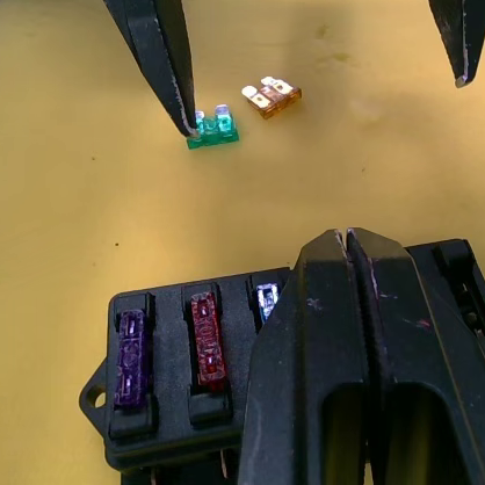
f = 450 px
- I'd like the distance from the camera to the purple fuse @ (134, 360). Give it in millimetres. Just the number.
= 92
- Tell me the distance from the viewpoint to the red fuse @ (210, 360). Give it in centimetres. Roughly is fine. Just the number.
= 9
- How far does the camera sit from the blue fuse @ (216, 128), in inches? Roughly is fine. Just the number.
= 6
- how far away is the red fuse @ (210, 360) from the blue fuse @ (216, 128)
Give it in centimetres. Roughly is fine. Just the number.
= 9
